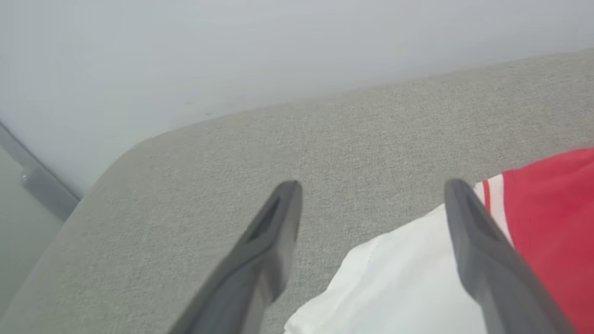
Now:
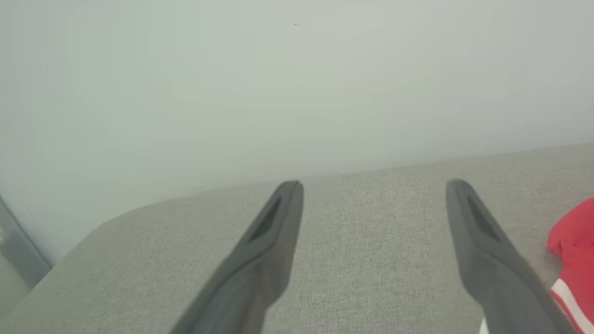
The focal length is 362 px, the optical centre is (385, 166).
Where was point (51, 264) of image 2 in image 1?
[78, 196]
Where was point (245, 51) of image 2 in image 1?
out of view
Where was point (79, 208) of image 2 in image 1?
[95, 139]
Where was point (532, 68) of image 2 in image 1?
out of view
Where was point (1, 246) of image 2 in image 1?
[25, 184]
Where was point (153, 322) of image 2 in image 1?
[191, 261]
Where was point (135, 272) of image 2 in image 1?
[162, 207]
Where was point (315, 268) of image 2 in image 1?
[360, 196]
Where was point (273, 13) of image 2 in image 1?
out of view
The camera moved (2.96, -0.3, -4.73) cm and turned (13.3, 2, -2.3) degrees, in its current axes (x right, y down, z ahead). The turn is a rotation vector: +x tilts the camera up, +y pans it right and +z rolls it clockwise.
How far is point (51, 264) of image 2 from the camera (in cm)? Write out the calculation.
Match in image 1: (78, 196)
Lens distortion: too large to triangulate
Depth by eye ≈ 74.4 cm
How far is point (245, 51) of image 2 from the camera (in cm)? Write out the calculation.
Match in image 1: out of view, so can't triangulate
Depth by eye ≈ 54.9 cm
